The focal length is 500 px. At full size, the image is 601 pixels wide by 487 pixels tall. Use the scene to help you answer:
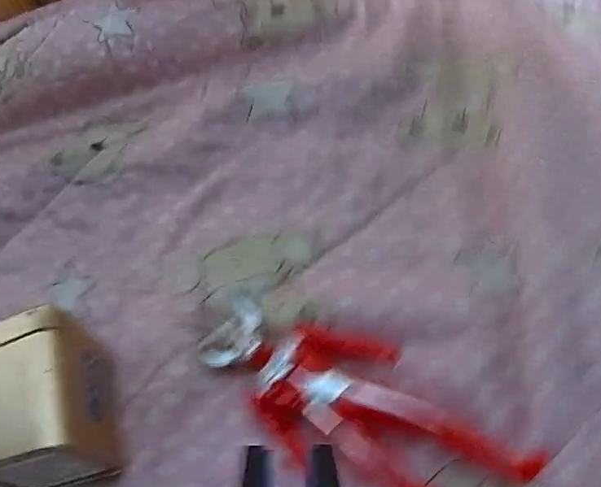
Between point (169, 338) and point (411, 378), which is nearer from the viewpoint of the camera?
point (411, 378)

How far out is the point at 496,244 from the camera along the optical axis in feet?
0.587

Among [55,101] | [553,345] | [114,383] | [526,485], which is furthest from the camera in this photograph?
[55,101]

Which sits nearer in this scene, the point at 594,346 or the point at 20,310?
the point at 594,346

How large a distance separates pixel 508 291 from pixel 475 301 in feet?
0.043

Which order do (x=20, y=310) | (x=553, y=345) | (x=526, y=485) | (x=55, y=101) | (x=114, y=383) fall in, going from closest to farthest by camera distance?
(x=526, y=485)
(x=553, y=345)
(x=114, y=383)
(x=20, y=310)
(x=55, y=101)

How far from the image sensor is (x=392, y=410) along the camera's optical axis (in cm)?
15.2

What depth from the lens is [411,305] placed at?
174 millimetres

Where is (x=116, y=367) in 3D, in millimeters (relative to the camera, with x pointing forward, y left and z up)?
(182, 72, -47)

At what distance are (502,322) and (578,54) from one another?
0.162 m

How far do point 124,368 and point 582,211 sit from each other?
19.1cm

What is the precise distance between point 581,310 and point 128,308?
0.175 metres

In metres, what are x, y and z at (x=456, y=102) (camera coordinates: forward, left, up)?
(0.219, -0.071, 0.067)

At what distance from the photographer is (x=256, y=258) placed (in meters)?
0.196

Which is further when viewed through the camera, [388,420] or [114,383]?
[114,383]

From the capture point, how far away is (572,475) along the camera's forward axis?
13.1cm

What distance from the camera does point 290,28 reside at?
0.252 m

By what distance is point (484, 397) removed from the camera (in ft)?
0.495

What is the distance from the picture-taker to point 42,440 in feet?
0.412

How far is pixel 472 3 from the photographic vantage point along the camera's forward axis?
25.2 centimetres

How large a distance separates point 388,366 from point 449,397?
2.3 centimetres

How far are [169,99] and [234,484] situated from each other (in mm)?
191

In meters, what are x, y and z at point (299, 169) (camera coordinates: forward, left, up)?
(0.215, 0.000, 0.032)
